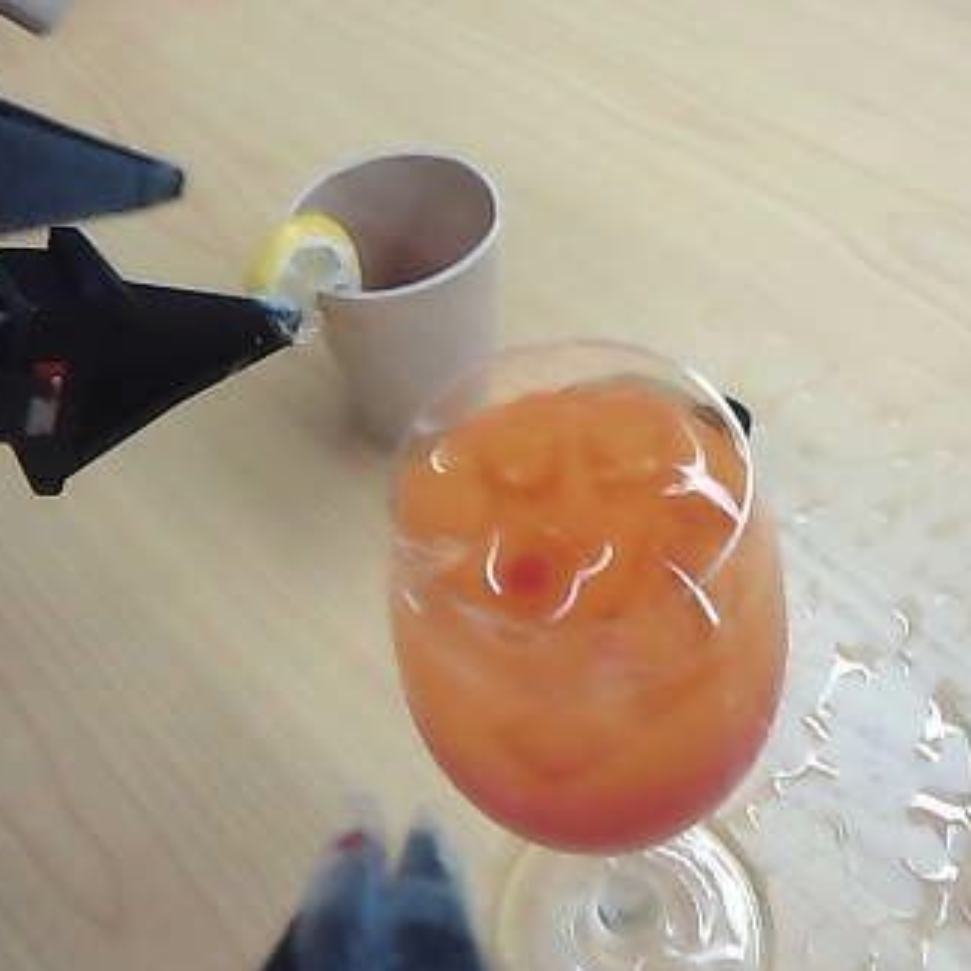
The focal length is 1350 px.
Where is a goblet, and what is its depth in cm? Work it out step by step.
Position in the image: (587, 602)
Endpoints: (406, 699), (777, 691)
Span in the image = √((777 − 406)² + (699 − 691)²) = 371 px
True span ≈ 6.8 cm
Distance = focal length × true span ÷ span in the image = 1350 × 6.8 ÷ 371 = 24.7 cm
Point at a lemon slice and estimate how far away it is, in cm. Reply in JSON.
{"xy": [312, 252], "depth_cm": 43.1}
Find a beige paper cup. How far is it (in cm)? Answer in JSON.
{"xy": [416, 309], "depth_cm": 43.1}
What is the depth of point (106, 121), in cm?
67.2
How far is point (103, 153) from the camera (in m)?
0.41
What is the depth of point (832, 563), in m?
0.45
